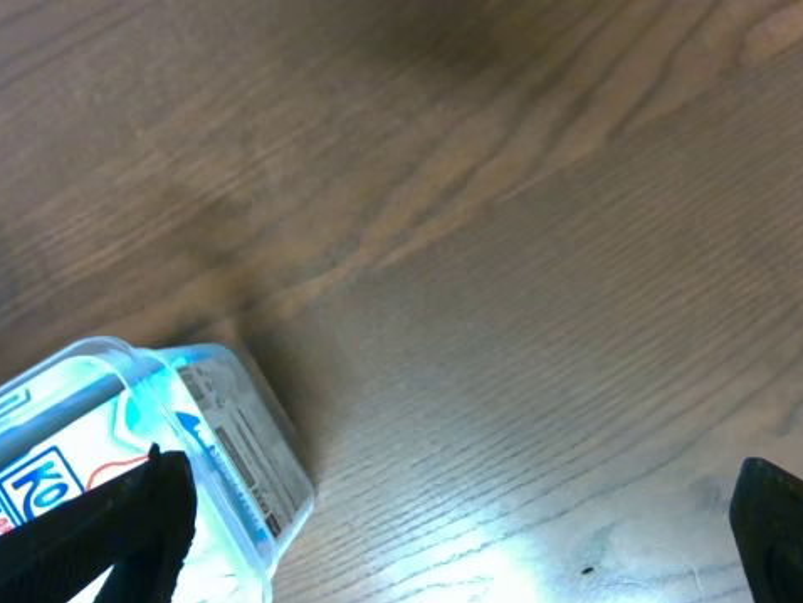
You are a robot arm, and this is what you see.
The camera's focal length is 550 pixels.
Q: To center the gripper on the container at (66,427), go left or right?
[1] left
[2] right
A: 1
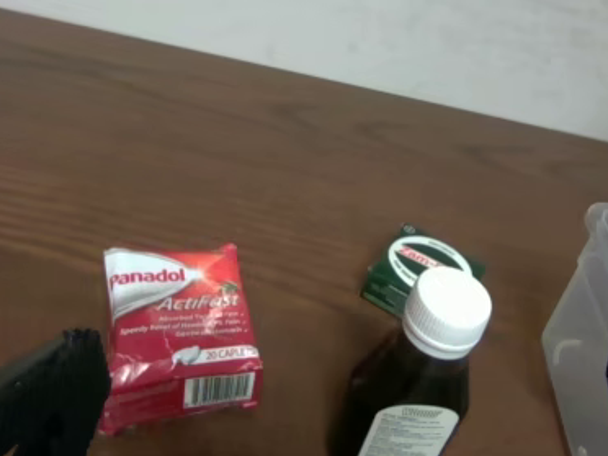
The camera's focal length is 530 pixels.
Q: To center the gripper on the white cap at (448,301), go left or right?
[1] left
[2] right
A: 2
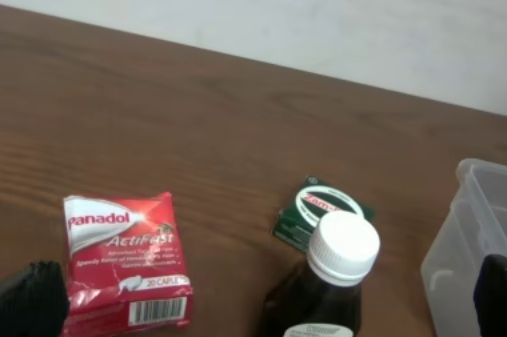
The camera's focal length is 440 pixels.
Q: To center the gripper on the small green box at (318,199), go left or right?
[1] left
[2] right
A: 2
